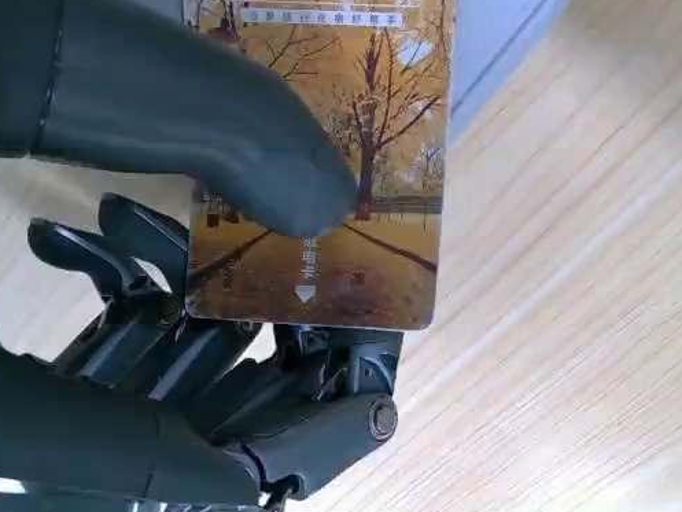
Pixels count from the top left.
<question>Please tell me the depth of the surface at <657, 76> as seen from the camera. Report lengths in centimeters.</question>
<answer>16.7 centimeters.</answer>
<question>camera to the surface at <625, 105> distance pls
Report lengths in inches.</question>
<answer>6.7 inches.</answer>
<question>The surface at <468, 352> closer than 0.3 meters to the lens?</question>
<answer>Yes.</answer>
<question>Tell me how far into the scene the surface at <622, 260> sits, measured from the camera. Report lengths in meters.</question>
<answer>0.195 meters.</answer>
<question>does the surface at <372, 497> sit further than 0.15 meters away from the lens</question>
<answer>Yes.</answer>
